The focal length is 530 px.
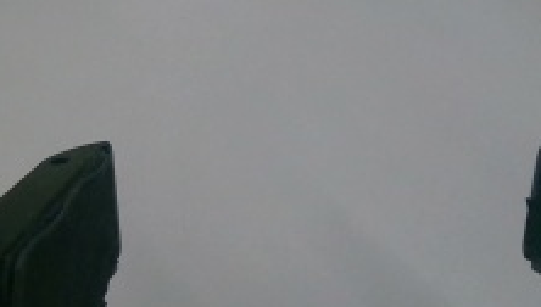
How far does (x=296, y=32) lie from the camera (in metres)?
0.278

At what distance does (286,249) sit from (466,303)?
0.209 feet

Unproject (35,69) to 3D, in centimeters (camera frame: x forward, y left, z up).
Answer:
(22.2, 9.9, 3.5)

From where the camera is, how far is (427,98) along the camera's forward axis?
25.9 cm

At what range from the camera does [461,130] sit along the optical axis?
0.246 meters

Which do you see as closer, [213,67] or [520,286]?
[520,286]

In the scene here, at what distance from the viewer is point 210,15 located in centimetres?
27.5

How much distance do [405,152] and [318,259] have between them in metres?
0.073

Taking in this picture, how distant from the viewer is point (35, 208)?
0.071m

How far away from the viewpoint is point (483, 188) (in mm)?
221

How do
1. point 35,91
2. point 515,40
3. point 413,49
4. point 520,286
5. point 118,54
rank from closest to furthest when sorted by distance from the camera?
point 520,286 < point 35,91 < point 118,54 < point 413,49 < point 515,40

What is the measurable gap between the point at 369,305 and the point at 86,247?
0.376 feet

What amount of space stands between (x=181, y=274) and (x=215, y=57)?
118 mm

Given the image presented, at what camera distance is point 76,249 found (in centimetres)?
7.7

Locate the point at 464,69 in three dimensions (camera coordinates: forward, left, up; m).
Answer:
(0.284, -0.105, 0.046)

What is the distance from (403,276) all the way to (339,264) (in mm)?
23

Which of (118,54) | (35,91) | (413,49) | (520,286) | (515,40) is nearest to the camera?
(520,286)

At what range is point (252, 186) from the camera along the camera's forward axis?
7.80 inches

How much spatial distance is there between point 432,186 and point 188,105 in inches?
4.18

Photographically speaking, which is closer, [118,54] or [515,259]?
[515,259]

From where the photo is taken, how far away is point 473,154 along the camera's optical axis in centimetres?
23.4

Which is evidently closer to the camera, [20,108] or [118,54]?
[20,108]

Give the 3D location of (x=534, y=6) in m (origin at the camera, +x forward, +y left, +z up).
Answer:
(0.356, -0.181, 0.101)
